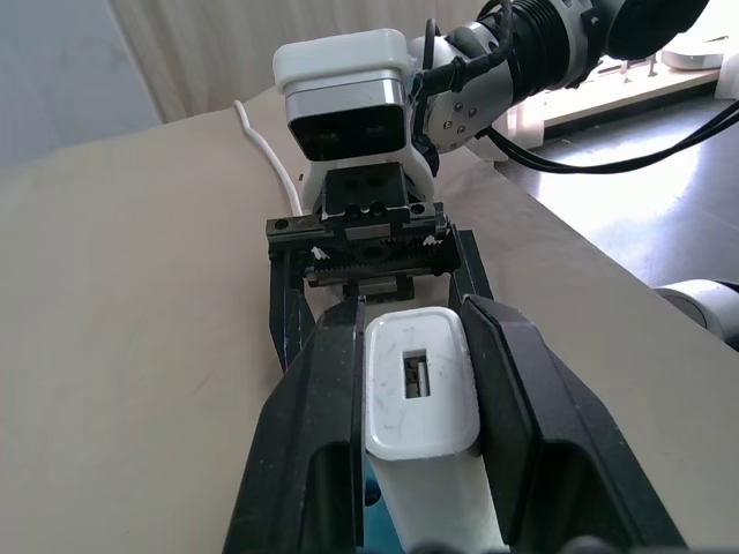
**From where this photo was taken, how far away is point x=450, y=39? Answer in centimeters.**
26.9 centimeters

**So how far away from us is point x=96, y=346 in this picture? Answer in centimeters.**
25.9 centimeters

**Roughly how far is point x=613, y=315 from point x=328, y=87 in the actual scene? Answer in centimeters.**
15.9 centimeters

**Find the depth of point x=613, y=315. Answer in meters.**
0.207 meters

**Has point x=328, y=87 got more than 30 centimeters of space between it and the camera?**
No

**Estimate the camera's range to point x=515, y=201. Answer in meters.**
0.291 meters

